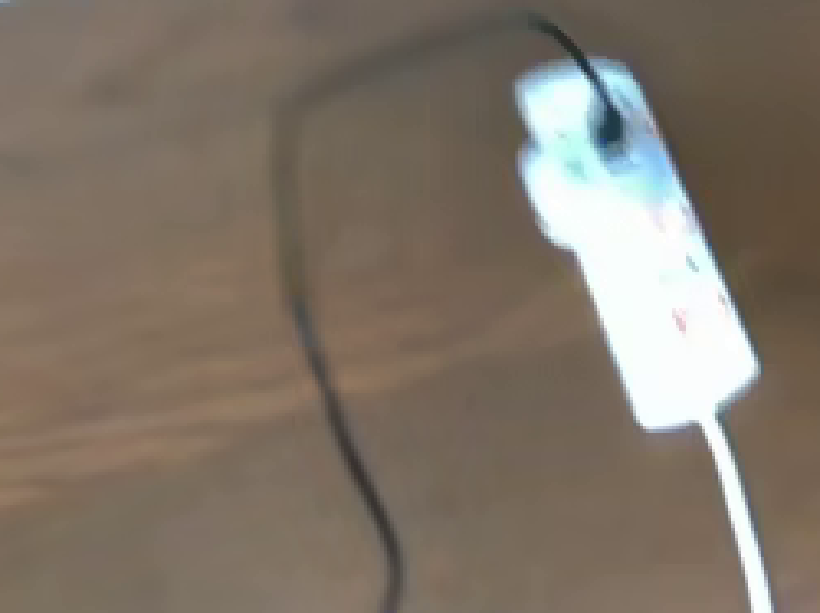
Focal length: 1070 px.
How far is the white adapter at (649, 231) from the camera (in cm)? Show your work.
Physical span ≈ 6.3 cm
Edges: (581, 261), (689, 214)
Span in the image = sqrt((689 - 581)^2 + (261 - 214)^2) = 118 px
Depth = focal length * physical span / span in the image = 1070 * 6.3 / 118 = 57.1 cm
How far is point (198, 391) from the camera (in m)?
0.580
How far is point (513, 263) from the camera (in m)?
0.586
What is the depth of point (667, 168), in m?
0.582
